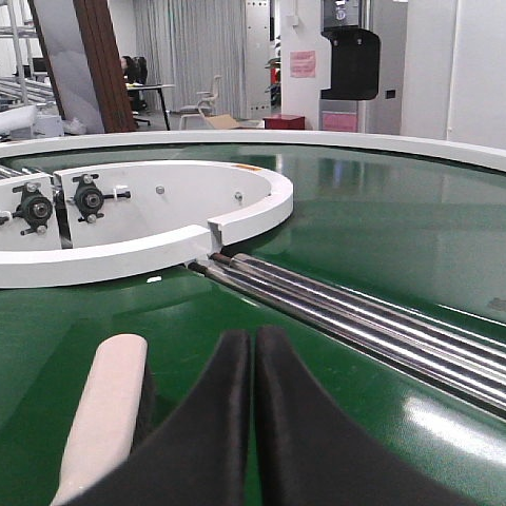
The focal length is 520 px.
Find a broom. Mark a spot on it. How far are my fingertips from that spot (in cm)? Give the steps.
Where the fingertips would meet: at (249, 366), depth ≈ 12.0 cm
Broom: at (105, 416), depth ≈ 30.9 cm
Forward = object depth − fingertip depth = 30.9 − 12.0 = 18.9 cm
Right of the fingertips ≈ -8.5 cm
Down from the fingertips ≈ 7.7 cm
Distance = √(forward² + right² + down²) = √(18.9² + (-8.5)² + 7.7²) = 22.1 cm
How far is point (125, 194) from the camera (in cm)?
115.1
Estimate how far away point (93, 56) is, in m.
1.96
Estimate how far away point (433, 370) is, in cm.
43.7
